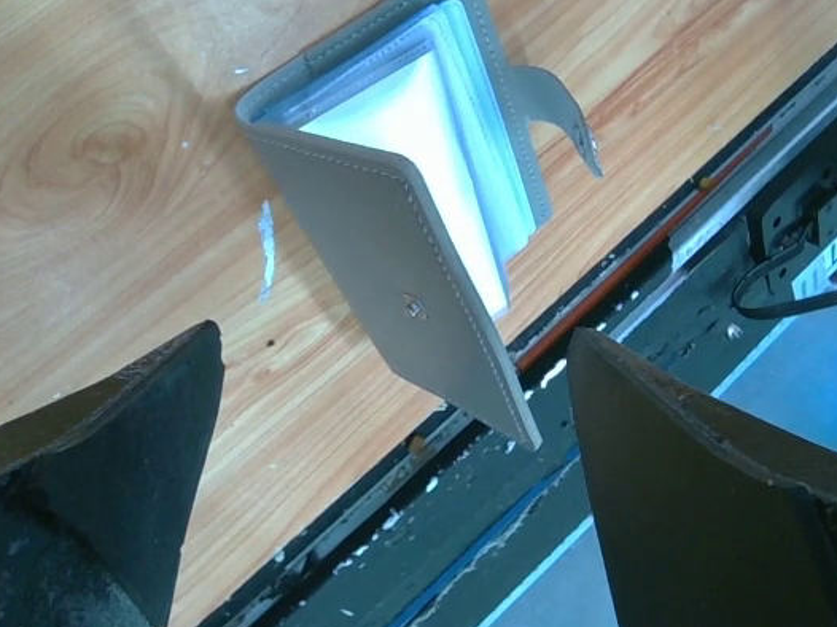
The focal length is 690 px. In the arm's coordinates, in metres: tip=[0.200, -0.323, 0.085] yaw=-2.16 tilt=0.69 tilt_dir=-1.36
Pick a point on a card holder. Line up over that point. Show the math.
Card holder: pixel (352, 186)
Going straight down, the gripper lands at: (268, 226)
Gap right in the image ≈ 0.006 m
Gap up in the image ≈ 0.026 m
Image right, in the arm's axes = (cos(yaw), sin(yaw)) = (cos(-2.16), sin(-2.16)) = (-0.556, -0.831)
Image up, in the arm's axes = (-sin(yaw), cos(yaw)) = (0.831, -0.556)
Move = gap right × image right + gap up × image up = 0.006 × (-0.556, -0.831) + 0.026 × (0.831, -0.556) = (0.018, -0.019) m
Target = tip + move = (0.200, -0.323) + (0.018, -0.019) = (0.218, -0.342) m
Distance to move = √(0.018² + (-0.019)²) = 0.026 m
Already lined up (within 0.02 m)? 0.026 ≥ 0.02, so no
